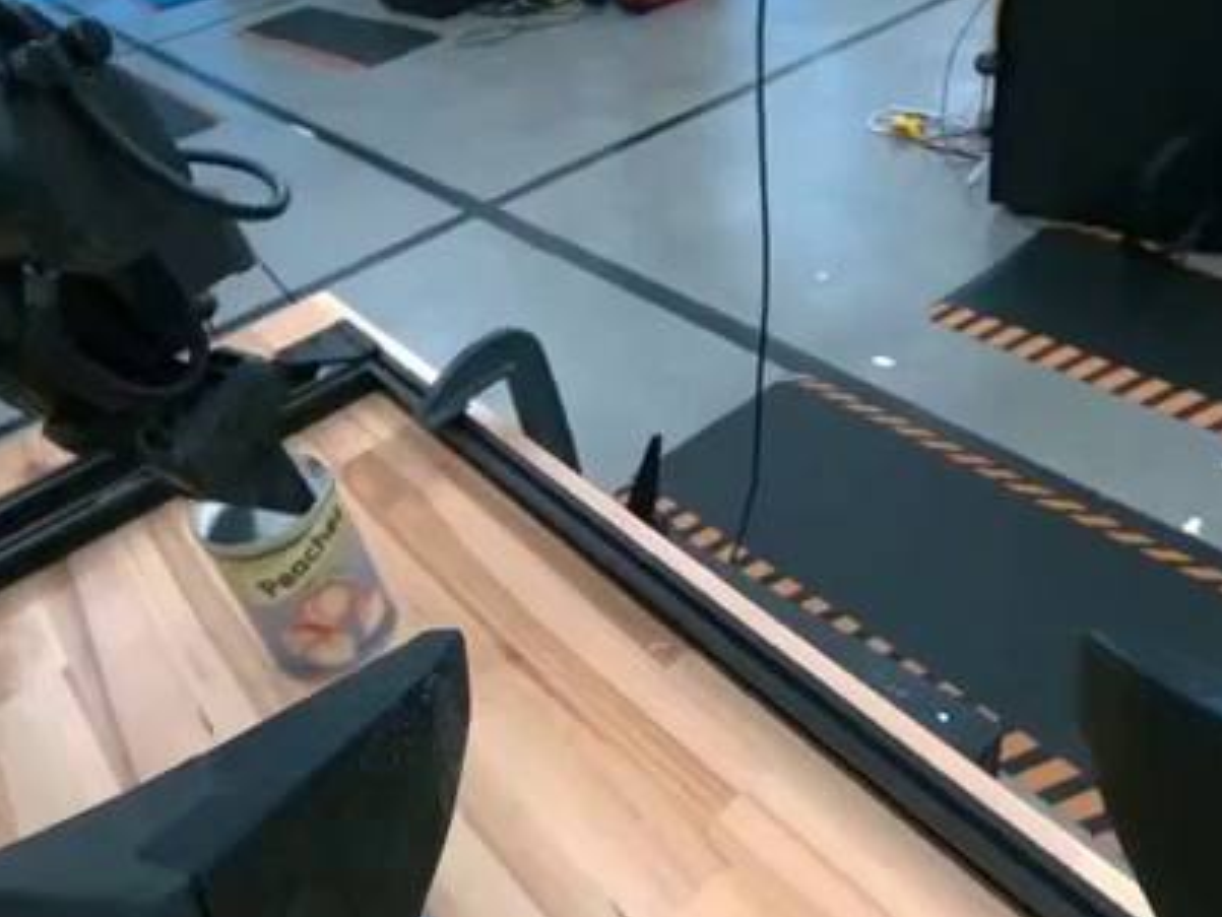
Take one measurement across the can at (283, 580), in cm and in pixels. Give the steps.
Actual size ≈ 6.5 cm
Edges: (239, 603), (362, 541)
Apparent size = sqrt((362 - 239)^2 + (603 - 541)^2) = 138 px
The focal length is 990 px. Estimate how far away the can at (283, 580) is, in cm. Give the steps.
Distance = focal length * actual size / apparent size = 990 * 6.5 / 138 = 46.6 cm
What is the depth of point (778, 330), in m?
2.267
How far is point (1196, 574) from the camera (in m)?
1.536
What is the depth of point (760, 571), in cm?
168.2
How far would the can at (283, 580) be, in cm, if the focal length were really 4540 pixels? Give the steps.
Distance = focal length * actual size / apparent size = 4540 * 6.5 / 138 = 213.8 cm
